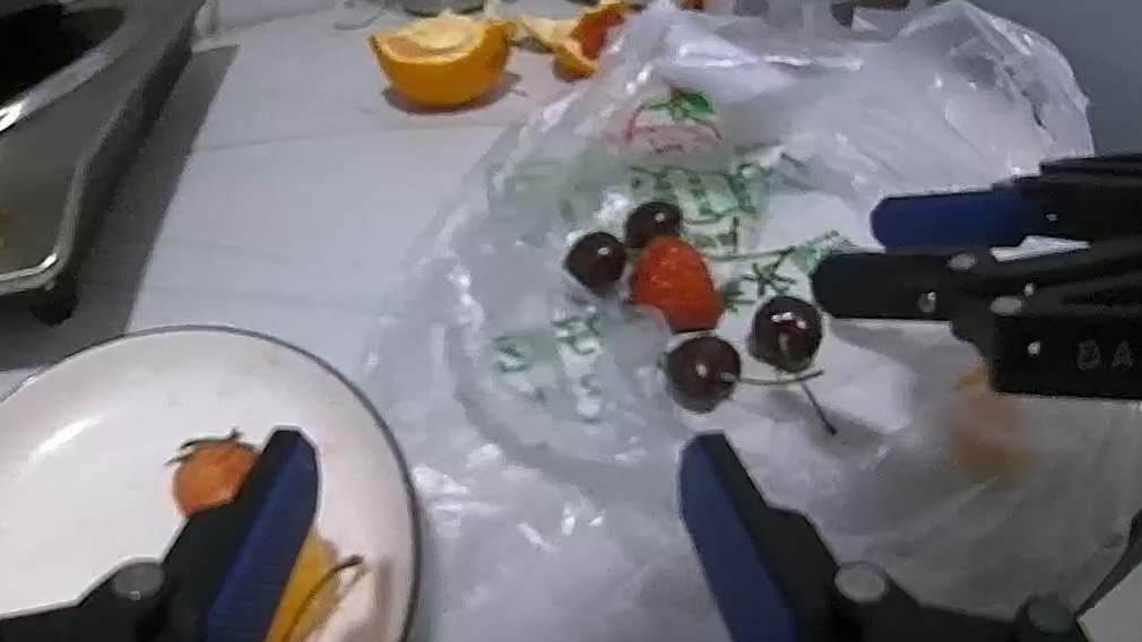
Q: Camera directions only: what left/right, up/down and forward/back move takes the peeled orange segment seen at x=443, y=59 to the round white plate seen at x=54, y=487?
[A] left: 13.1cm, down: 20.7cm, back: 19.6cm
[B] right: 13.1cm, down: 20.7cm, back: 19.6cm
[C] left: 13.1cm, up: 20.7cm, back: 19.6cm
[D] right: 13.1cm, up: 20.7cm, back: 19.6cm
A: A
Q: Look at the printed plastic bag seen at x=538, y=426: is the round white plate seen at x=54, y=487 to its left or its right in the photo?
[A] left
[B] right
A: A
Q: Is the peeled orange segment seen at x=443, y=59 narrow enough for a 13cm grip?
[A] Yes
[B] No
A: A
Q: For the peeled orange segment seen at x=443, y=59, the stationary target, which direction must the red strawberry seen at x=669, y=278 be moved horizontally in the image?
[A] right
[B] left
A: B
Q: To put the red strawberry seen at x=669, y=278 at the round white plate seen at x=54, y=487, which way in the frame must it move? Select up or down.
[A] down
[B] up
A: A
Q: How does the peeled orange segment seen at x=443, y=59 compare with the printed plastic bag seen at x=538, y=426 in distance from the camera? Select farther or closer.
[A] closer
[B] farther
A: B
Q: Would carrying the peeled orange segment seen at x=443, y=59 to the red strawberry seen at x=669, y=278 move it farther from the camera or closer to the camera?
[A] farther
[B] closer
A: B
Q: Down or up: in the picture, where is the printed plastic bag seen at x=538, y=426 compared with the peeled orange segment seen at x=443, y=59?
[A] down
[B] up
A: A
